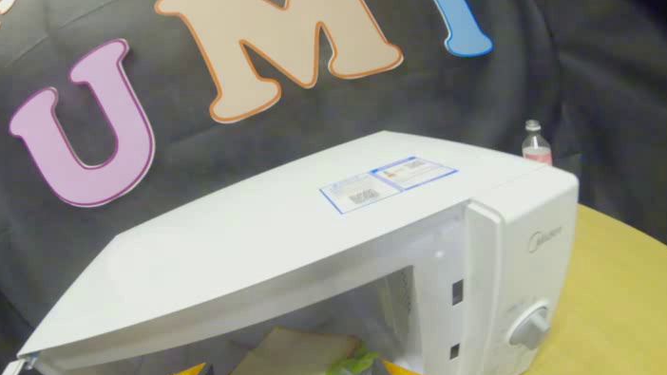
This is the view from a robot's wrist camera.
> Could you estimate how far the microwave near 343,244 is from the camera?
[a] 0.312 metres [b] 0.152 metres
b
> Quick one: depth of point 232,84?
[a] 0.146 metres [b] 0.253 metres [c] 0.437 metres
c
> Report the depth value at point 279,337.
[a] 0.293 metres [b] 0.176 metres [c] 0.490 metres
a
> Distance from the sandwich near 296,367 to point 250,105?
[a] 0.418 metres [b] 1.193 metres [c] 0.841 metres [d] 0.593 metres
a
> Need depth of the sandwich near 296,367 from the camera.
[a] 0.488 metres [b] 0.242 metres
b
> From this vantage point, how far off is point 250,105?
[a] 0.253 metres [b] 0.140 metres [c] 0.457 metres
c
> Roughly how far is point 480,199 from point 232,84 in the actual scene?
[a] 0.599 metres [b] 0.412 metres
b
